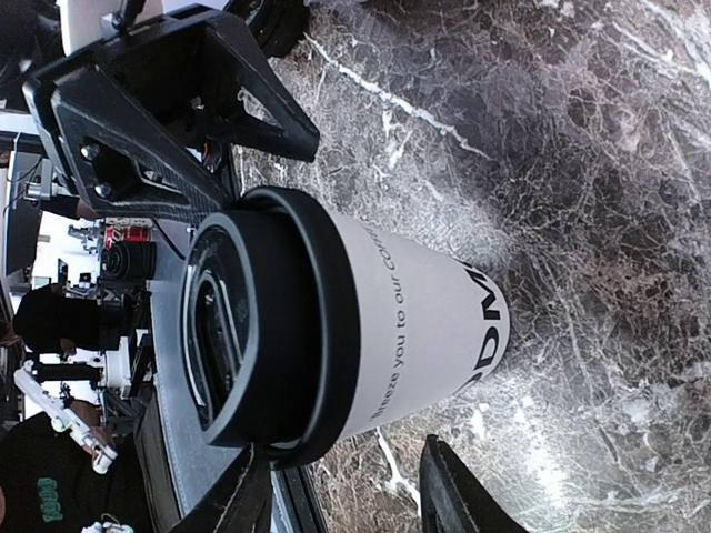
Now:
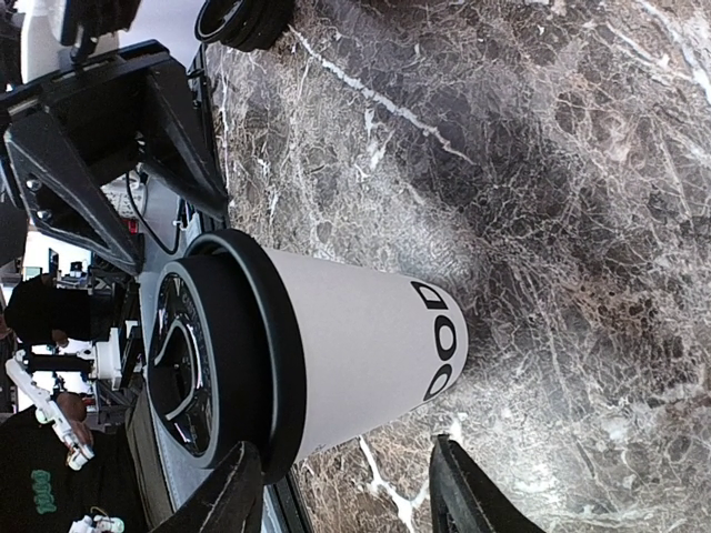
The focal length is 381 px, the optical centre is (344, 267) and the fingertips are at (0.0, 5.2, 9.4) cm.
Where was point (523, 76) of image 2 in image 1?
[536, 75]
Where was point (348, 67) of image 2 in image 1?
[365, 72]
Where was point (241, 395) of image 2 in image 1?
[281, 371]
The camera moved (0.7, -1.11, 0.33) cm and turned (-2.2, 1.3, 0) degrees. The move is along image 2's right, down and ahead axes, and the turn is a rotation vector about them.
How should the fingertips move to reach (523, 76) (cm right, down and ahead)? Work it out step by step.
Match in image 1: (536, 75)
Lens distortion: too large to triangulate
Estimated depth ≈ 15.2 cm
Right of the camera ≈ 8.5 cm
Down from the camera ≈ -9.1 cm
Offset = (right, down, depth) - fingertips = (8.5, -9.1, 15.2) - (0.0, 5.2, 9.4) = (8.5, -14.3, 5.8) cm
Between the fingers? no
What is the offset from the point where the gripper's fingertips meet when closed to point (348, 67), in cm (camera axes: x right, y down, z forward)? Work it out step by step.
Match in image 1: (365, 72)
Lens distortion: large, but it has little effect on this depth
With the camera's turn undone = (365, 72) rotated by (2.2, -1.3, 0) degrees = (357, 53)
Parallax in y = 53 - 67 = -14 px
Pixels from centre = 53 - 267 = -214 px
Depth = (focal length · move down - pixels from centre · move ahead) / parallax = (381 · (-1.11) - (-214) · 0.33) / (-14) = (-422.91 - (-70.62)) / (-14) = -352.29 / (-14) = 25.2 cm
Right of the camera ≈ 0.2 cm
Down from the camera ≈ -14.6 cm
Offset = (right, down, depth) - fingertips = (0.2, -14.6, 25.2) - (0.0, 5.2, 9.4) = (0.2, -19.8, 15.8) cm
Between the fingers? no
